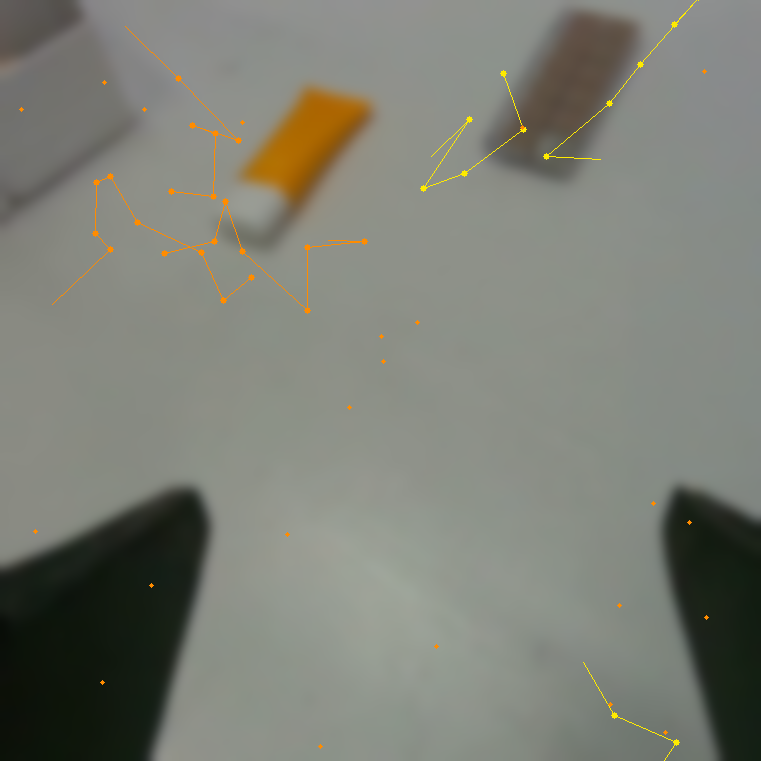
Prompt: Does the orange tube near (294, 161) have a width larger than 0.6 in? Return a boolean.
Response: true

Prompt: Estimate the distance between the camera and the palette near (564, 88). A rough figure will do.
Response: about 17 in

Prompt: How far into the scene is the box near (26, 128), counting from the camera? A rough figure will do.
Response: about 17 in

